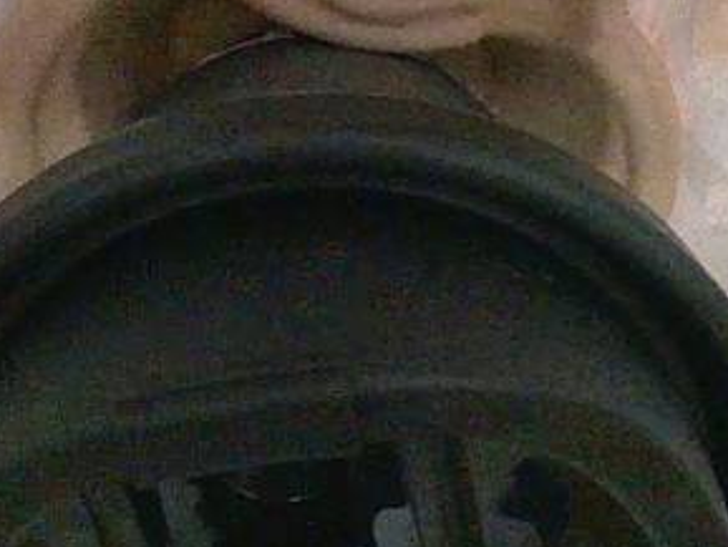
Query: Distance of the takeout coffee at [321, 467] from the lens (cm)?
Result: 7.8 cm.
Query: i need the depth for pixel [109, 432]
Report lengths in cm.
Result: 7.0 cm.
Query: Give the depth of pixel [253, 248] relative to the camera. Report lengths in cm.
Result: 8.4 cm.
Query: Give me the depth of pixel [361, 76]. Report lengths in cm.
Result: 13.5 cm.
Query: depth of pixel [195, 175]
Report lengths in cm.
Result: 8.3 cm.
